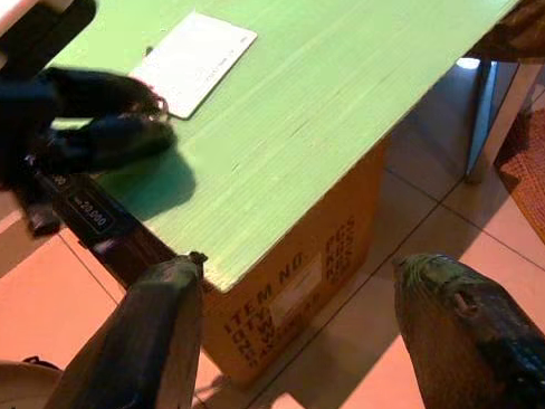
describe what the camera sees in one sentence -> A green tabletop with a white card and a black device on it, above a printed cardboard box on a tiled floor, with dark gripper fingers at the bottom of the frame.
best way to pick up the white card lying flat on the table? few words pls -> Slide to table edge, pinch gently.
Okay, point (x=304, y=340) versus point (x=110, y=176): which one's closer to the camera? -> point (x=110, y=176)
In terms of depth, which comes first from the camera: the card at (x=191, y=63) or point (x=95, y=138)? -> point (x=95, y=138)
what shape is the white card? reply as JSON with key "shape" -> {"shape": "rectangle"}
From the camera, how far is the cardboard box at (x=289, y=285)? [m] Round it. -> 0.58
